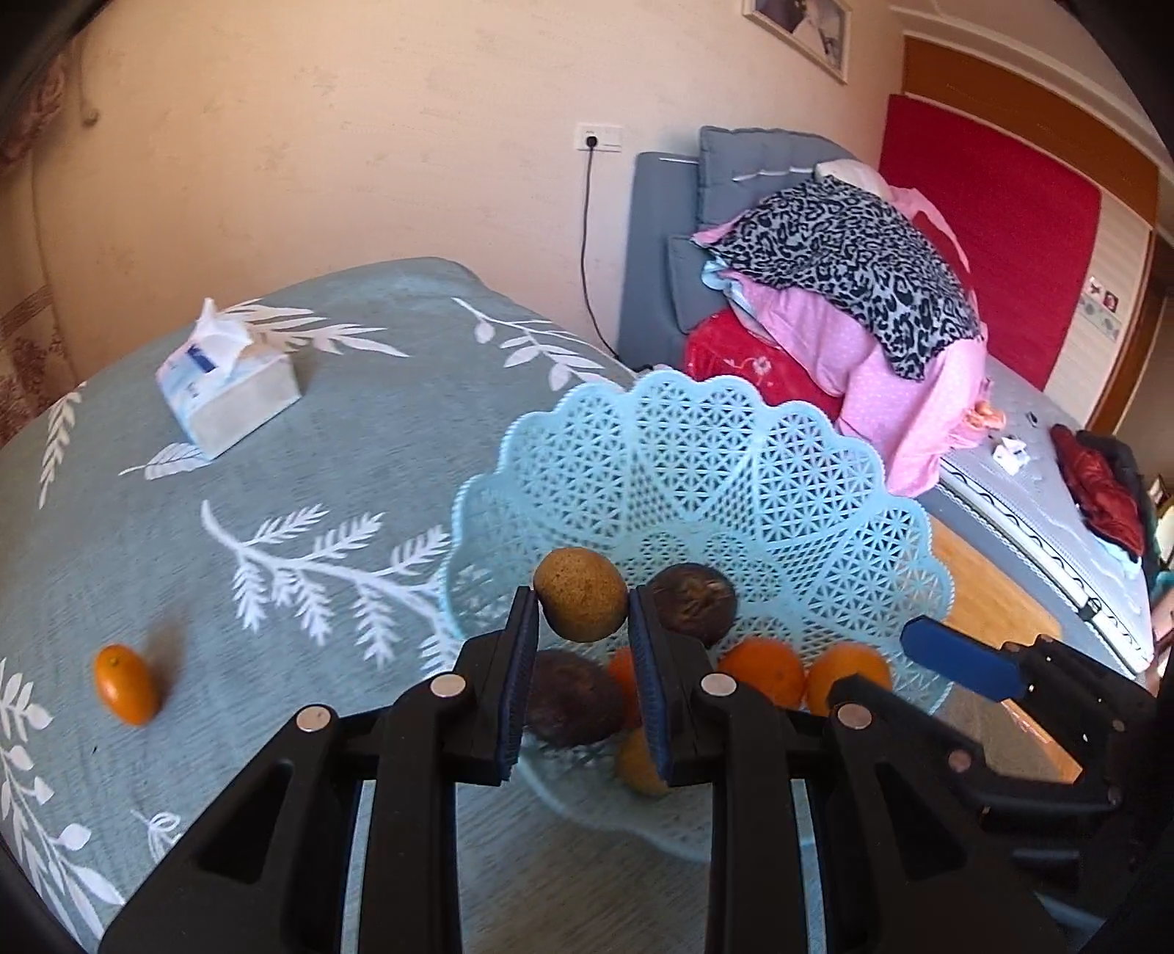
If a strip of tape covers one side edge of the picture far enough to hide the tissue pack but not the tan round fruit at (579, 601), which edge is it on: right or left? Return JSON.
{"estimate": "left"}
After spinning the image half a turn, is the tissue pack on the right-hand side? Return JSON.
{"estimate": "yes"}
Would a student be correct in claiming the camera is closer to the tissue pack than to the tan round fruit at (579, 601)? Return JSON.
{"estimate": "no"}
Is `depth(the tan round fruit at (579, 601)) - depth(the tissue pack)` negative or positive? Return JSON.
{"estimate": "negative"}
